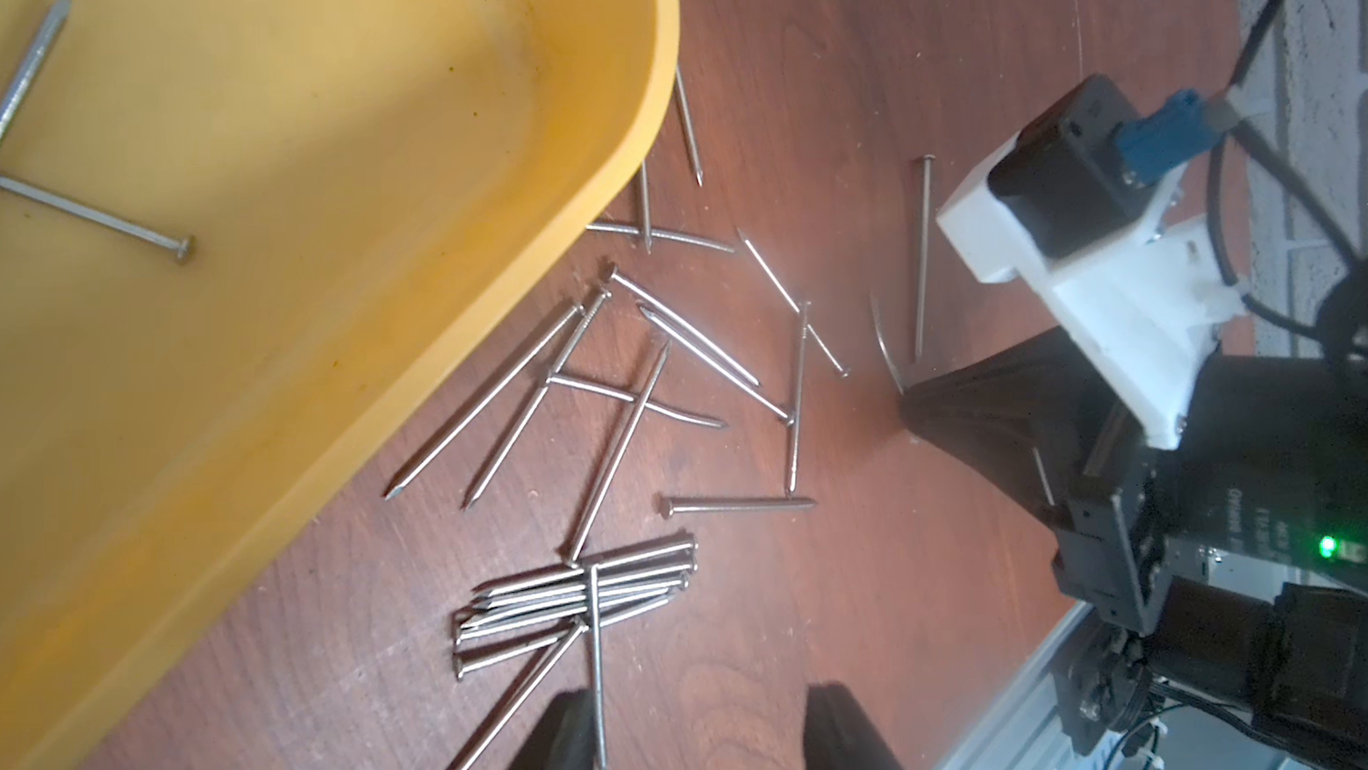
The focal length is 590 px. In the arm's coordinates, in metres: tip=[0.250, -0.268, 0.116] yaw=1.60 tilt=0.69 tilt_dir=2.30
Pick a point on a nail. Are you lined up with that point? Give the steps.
Nail: pixel (440, 442)
Spot straight below the gripper: (525, 535)
Gap right in the picture ≈ -0.024 m
Gap up in the picture ≈ 0.030 m
Picture right, in the arm's axes = (cos(yaw), sin(yaw)) = (cos(1.60), sin(1.60)) = (-0.029, 1.000)
Picture up, in the arm's axes = (-sin(yaw), cos(yaw)) = (-1.000, -0.029)
Move = gap right * picture right + gap up * picture up = -0.024 * (-0.029, 1.000) + 0.030 * (-1.000, -0.029) = (-0.029, -0.025) m
New position = tip + move = (0.250, -0.268) + (-0.029, -0.025) = (0.221, -0.293) m
Distance to move = sqrt((-0.029)^2 + (-0.025)^2) = 0.038 m
Lined up (within 0.02 m)? 0.038 >= 0.02, so no
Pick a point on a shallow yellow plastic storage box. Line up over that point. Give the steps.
Shallow yellow plastic storage box: pixel (358, 73)
Spot straight below the gripper: (525, 535)
Gap right in the picture ≈ -0.042 m
Gap up in the picture ≈ 0.120 m
Picture right, in the arm's axes = (cos(yaw), sin(yaw)) = (cos(1.60), sin(1.60)) = (-0.029, 1.000)
Picture up, in the arm's axes = (-sin(yaw), cos(yaw)) = (-1.000, -0.029)
Move = gap right * picture right + gap up * picture up = -0.042 * (-0.029, 1.000) + 0.120 * (-1.000, -0.029) = (-0.119, -0.045) m
New position = tip + move = (0.250, -0.268) + (-0.119, -0.045) = (0.131, -0.313) m
Distance to move = sqrt((-0.119)^2 + (-0.045)^2) = 0.127 m
Already lined up (within 0.02 m)? 0.127 >= 0.02, so no
